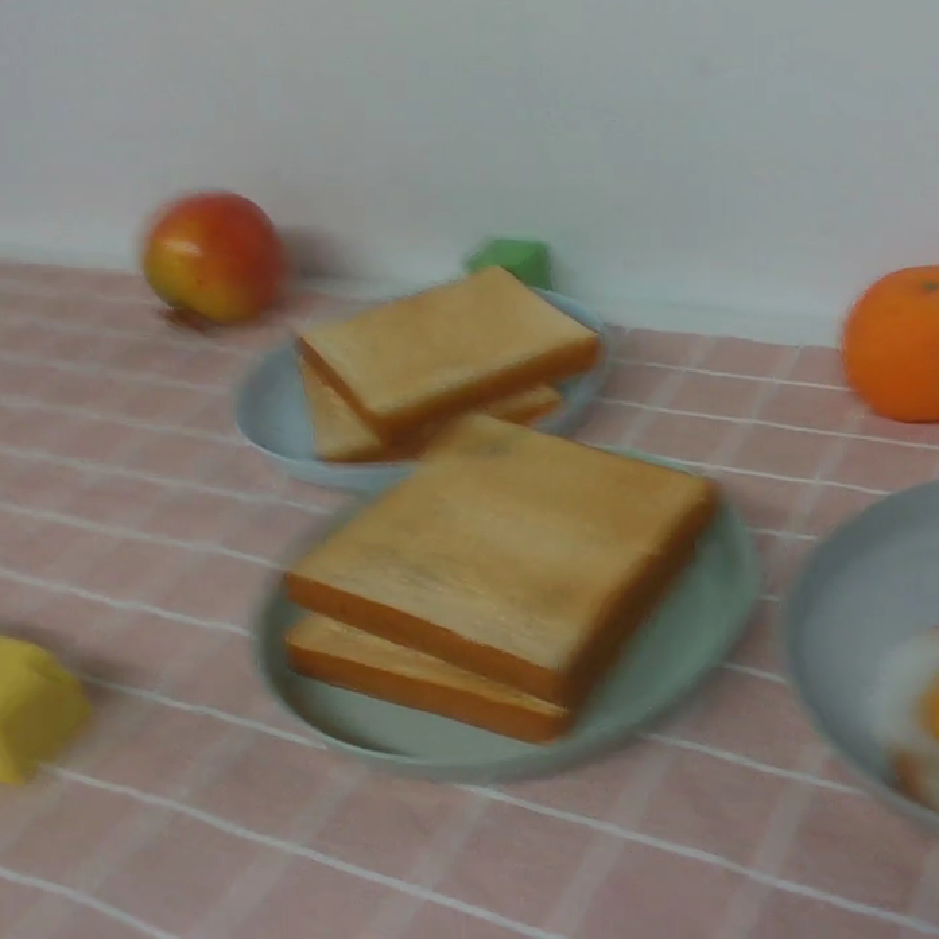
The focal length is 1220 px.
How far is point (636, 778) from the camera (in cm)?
39.7
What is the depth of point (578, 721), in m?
0.415
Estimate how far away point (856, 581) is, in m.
0.460
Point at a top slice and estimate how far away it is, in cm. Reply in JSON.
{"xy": [461, 344], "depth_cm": 58.7}
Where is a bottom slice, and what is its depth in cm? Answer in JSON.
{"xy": [348, 658], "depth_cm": 43.1}
